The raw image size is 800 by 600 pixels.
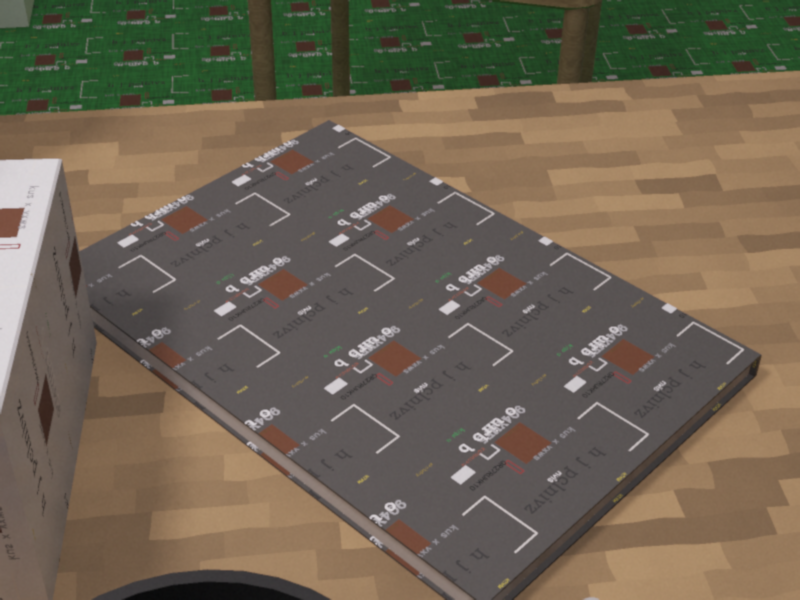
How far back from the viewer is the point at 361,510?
378 millimetres

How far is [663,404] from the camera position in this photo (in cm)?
41.4

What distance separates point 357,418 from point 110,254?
126mm

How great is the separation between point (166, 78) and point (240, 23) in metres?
0.224

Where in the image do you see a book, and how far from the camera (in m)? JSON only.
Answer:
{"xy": [411, 355], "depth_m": 0.431}

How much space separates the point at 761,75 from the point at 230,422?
324 millimetres

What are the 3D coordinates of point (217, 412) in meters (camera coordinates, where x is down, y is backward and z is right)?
(0.037, -0.420, -0.060)

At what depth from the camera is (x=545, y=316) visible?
44.7 cm

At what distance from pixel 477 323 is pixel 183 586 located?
20.9cm

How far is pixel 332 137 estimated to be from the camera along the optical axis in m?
0.534

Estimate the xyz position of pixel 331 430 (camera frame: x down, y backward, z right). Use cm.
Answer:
(4.1, -40.3, -2.2)

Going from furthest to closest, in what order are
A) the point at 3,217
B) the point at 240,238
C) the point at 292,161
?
the point at 292,161 > the point at 240,238 > the point at 3,217

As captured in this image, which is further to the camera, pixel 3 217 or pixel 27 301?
pixel 3 217

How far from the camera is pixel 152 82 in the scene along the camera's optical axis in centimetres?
214.6

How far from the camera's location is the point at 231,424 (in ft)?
1.366

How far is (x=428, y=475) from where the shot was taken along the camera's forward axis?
389 millimetres

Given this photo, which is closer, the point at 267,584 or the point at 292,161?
the point at 267,584

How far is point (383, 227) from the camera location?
48.6 centimetres
